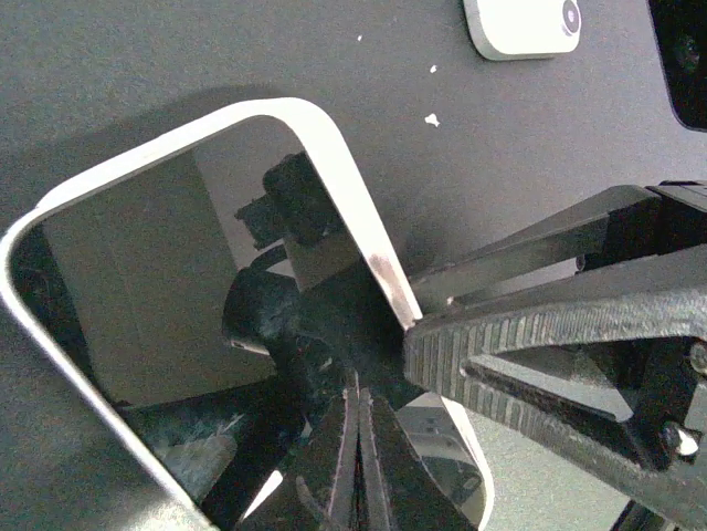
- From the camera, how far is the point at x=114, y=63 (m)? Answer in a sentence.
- The estimated depth of the point at x=114, y=63 from the camera is 0.094 m.
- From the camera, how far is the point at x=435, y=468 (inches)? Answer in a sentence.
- Looking through the camera, the point at x=435, y=468 is about 5.7 in away.
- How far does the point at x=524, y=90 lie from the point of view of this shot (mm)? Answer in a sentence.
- Looking through the camera, the point at x=524, y=90 is about 182 mm away.
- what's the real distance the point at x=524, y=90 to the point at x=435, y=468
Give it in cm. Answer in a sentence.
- A straight line from the point at x=524, y=90 to the point at x=435, y=468 would be 15.3 cm long.
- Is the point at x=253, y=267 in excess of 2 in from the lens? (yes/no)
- Yes
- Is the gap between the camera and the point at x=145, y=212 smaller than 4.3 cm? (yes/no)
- No
